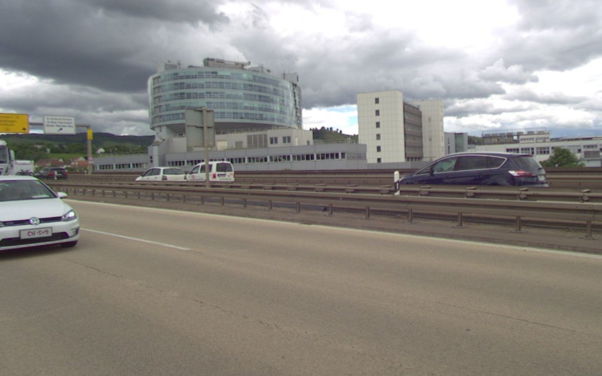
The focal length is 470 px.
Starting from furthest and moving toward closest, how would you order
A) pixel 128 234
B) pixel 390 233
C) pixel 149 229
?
pixel 149 229 → pixel 128 234 → pixel 390 233

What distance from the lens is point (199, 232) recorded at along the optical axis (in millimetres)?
11204

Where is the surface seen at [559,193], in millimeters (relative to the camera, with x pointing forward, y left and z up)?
(9612, -5514, -118)

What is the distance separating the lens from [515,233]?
29.3ft

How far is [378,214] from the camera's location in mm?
12607

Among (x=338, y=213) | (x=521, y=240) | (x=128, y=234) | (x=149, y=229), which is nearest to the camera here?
(x=521, y=240)

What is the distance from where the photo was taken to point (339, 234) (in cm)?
1005

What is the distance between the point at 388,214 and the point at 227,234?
14.1ft

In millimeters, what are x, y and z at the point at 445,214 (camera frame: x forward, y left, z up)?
(11152, -3495, -633)

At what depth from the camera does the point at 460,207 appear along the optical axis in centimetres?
977

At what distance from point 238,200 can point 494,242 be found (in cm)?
1064

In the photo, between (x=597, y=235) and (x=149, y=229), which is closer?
(x=597, y=235)

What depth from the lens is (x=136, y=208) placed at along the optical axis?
18617 mm

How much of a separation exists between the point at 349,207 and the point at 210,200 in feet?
23.2

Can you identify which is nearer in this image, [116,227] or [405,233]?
[405,233]

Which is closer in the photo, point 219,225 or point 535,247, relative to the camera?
point 535,247

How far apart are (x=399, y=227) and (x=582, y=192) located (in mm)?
3876

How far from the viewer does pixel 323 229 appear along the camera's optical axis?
1101 centimetres

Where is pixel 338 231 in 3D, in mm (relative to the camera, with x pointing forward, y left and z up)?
(10539, -860, -949)

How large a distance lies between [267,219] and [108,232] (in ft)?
12.9

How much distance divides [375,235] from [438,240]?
1334mm

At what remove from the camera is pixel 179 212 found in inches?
648

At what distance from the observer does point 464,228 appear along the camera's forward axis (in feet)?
32.3
